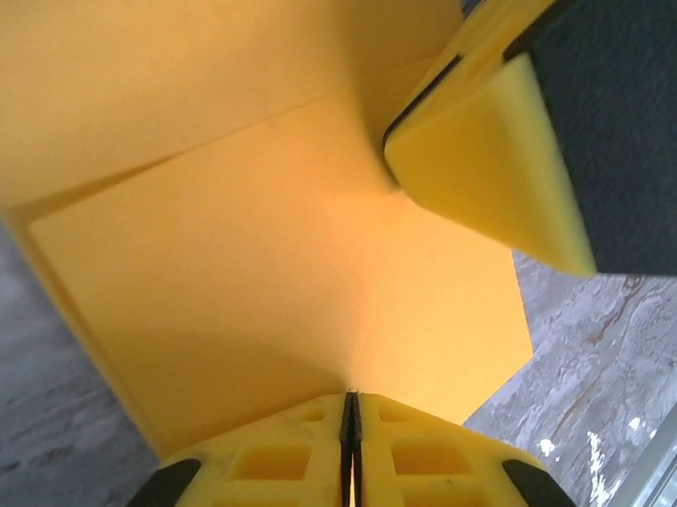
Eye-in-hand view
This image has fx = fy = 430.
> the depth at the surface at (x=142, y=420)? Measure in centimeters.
I'd estimate 7.2 cm.
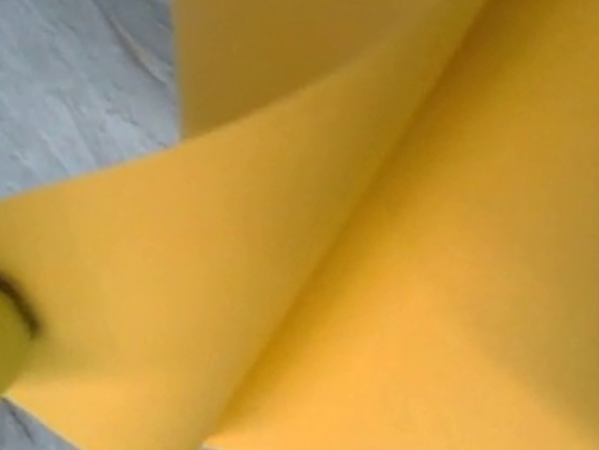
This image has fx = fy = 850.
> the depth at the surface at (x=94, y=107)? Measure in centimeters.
I'd estimate 19.3 cm.
